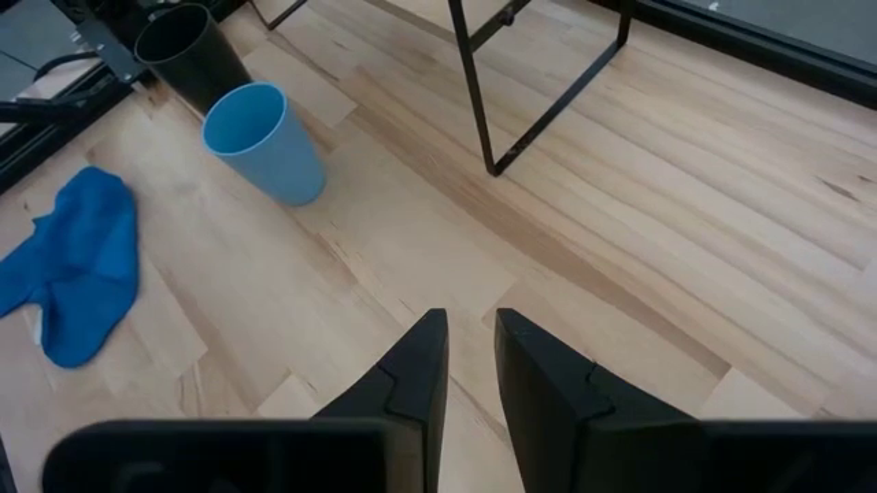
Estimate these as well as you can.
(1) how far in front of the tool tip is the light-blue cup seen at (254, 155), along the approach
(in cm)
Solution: 27.3cm.
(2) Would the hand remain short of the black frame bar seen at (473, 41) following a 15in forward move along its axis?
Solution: No.
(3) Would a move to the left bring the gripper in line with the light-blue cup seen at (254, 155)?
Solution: Yes.
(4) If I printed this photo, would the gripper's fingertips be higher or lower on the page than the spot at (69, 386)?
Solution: Higher.
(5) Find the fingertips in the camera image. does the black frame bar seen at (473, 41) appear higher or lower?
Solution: Higher.
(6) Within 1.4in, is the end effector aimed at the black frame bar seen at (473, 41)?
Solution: No.
